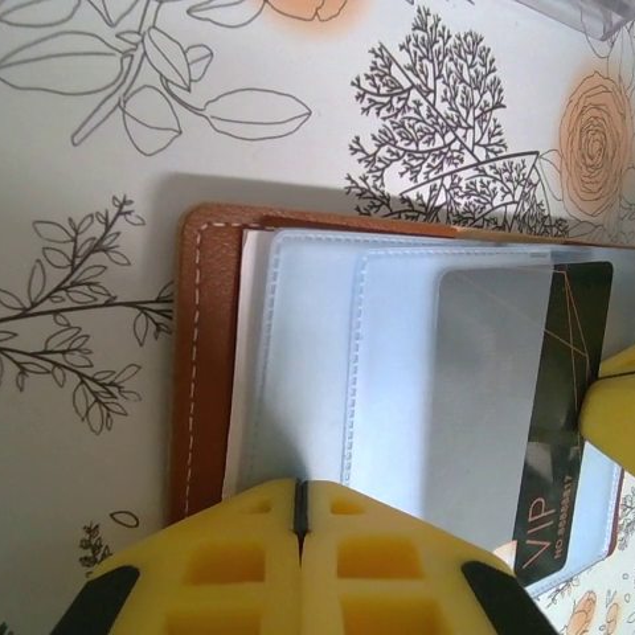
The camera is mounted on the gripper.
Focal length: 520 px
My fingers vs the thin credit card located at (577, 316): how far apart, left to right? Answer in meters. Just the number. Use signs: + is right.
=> 0.069
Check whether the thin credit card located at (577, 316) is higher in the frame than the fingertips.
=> yes
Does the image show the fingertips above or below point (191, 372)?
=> below
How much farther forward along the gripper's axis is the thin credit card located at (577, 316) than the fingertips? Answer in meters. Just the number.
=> 0.045
